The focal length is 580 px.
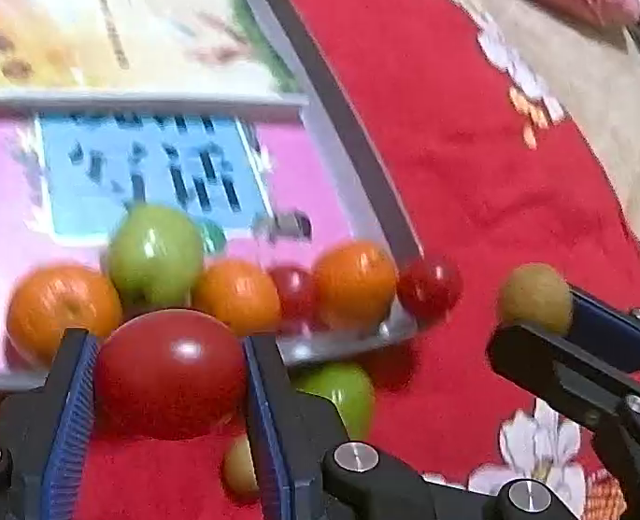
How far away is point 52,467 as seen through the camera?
0.247 feet

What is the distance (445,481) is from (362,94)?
0.252m

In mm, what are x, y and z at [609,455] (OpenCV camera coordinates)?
(84, 55, 142)

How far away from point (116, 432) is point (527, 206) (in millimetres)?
337

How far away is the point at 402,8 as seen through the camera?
0.475 metres

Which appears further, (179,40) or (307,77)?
(307,77)

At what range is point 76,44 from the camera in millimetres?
272

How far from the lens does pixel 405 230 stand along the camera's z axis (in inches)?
11.82

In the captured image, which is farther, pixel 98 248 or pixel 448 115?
pixel 448 115

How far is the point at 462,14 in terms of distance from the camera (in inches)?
20.81

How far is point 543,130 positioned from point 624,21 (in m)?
0.569

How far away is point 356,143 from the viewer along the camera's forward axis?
0.327 metres

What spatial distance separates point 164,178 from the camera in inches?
10.62

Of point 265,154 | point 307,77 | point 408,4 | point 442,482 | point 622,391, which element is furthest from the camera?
point 408,4

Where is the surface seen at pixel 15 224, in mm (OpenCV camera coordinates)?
(-126, -13, 217)

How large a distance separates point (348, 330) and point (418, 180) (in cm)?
13.8

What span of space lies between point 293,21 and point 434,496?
1.114 ft

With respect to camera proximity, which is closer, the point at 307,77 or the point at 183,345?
the point at 183,345

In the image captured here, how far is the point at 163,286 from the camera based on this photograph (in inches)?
8.04

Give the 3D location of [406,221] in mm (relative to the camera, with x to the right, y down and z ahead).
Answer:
(46, -19, 300)

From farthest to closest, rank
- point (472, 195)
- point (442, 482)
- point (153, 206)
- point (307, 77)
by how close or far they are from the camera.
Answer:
point (472, 195) > point (307, 77) > point (442, 482) > point (153, 206)

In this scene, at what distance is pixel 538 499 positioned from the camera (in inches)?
3.02

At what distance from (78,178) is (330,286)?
0.125 m
